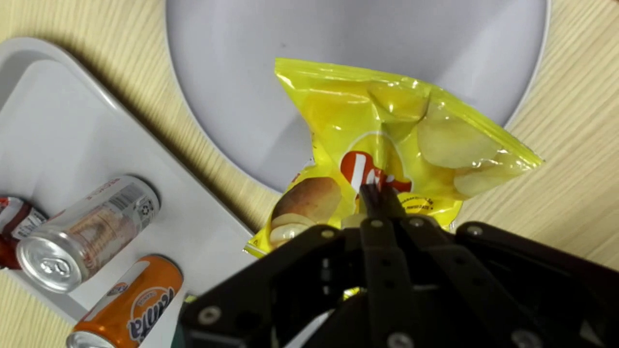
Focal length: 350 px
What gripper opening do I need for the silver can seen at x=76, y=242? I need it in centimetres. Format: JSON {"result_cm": 5.2}
